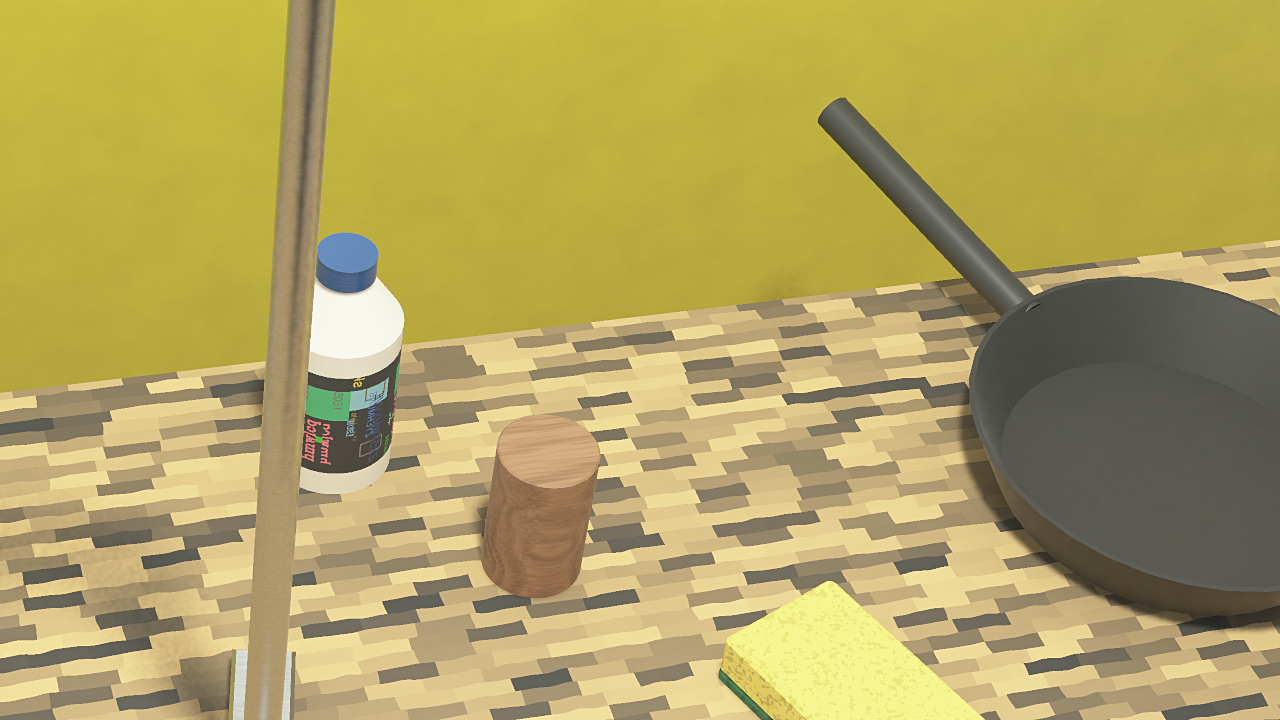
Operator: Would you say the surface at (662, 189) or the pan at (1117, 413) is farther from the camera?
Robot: It's the surface at (662, 189).
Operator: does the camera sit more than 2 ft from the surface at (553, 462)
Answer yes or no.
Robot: Yes
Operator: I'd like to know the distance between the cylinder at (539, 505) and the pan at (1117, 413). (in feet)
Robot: I get 1.2 ft.
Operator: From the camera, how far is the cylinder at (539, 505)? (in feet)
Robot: Maybe 4.3 ft.
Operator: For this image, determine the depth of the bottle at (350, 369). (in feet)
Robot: That's 4.3 ft.
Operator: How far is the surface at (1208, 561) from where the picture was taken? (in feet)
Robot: Its depth is about 4.7 ft.
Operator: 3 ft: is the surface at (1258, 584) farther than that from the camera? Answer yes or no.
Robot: Yes
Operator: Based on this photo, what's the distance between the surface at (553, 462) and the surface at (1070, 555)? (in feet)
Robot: ~0.9 ft
